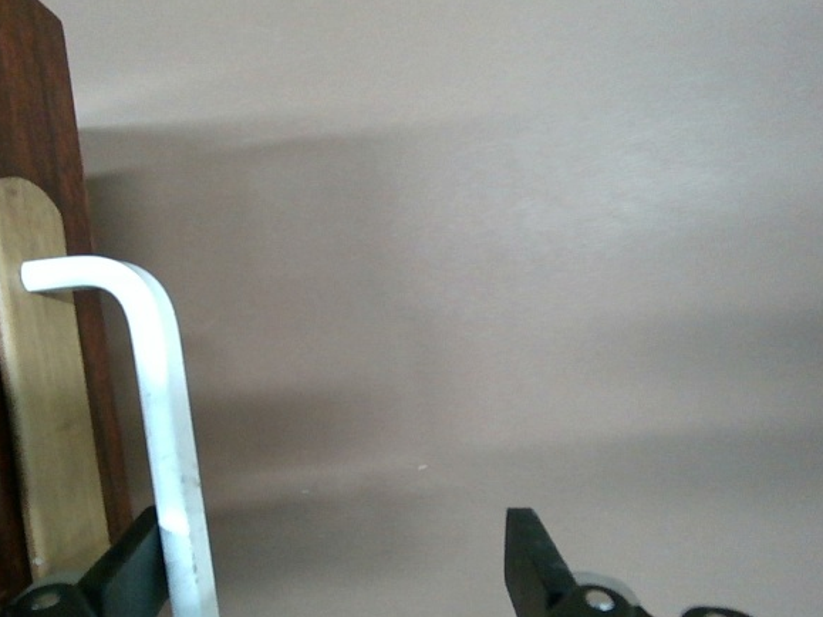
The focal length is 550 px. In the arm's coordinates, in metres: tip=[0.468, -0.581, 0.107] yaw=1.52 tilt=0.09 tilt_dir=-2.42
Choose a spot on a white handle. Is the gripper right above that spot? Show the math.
White handle: at (144, 302)
Going straight down, the gripper lands at: (373, 451)
Gap right in the image ≈ -0.044 m
Gap up in the image ≈ 0.072 m
Image right, in the arm's axes = (cos(yaw), sin(yaw)) = (cos(1.52), sin(1.52)) = (0.051, 0.999)
Image up, in the arm's axes = (-sin(yaw), cos(yaw)) = (-0.999, 0.051)
Move = gap right × image right + gap up × image up = -0.044 × (0.051, 0.999) + 0.072 × (-0.999, 0.051) = (-0.074, -0.040) m
Goal = tip + move = (0.468, -0.581) + (-0.074, -0.040) = (0.394, -0.621) m
Distance to move = √((-0.074)² + (-0.040)²) = 0.084 m
Lined up (within 0.02 m)? 0.084 ≥ 0.02, so no
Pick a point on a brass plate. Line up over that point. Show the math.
Brass plate: at (22, 226)
Going straight down, the gripper lands at: (373, 451)
Gap right in the image ≈ -0.081 m
Gap up in the image ≈ 0.092 m
Image right, in the arm's axes = (cos(yaw), sin(yaw)) = (cos(1.52), sin(1.52)) = (0.051, 0.999)
Image up, in the arm's axes = (-sin(yaw), cos(yaw)) = (-0.999, 0.051)
Move = gap right × image right + gap up × image up = -0.081 × (0.051, 0.999) + 0.092 × (-0.999, 0.051) = (-0.096, -0.076) m
Goal = tip + move = (0.468, -0.581) + (-0.096, -0.076) = (0.372, -0.657) m
Distance to move = √((-0.096)² + (-0.076)²) = 0.122 m
Lined up before moving (within 0.02 m)? 0.122 ≥ 0.02, so no
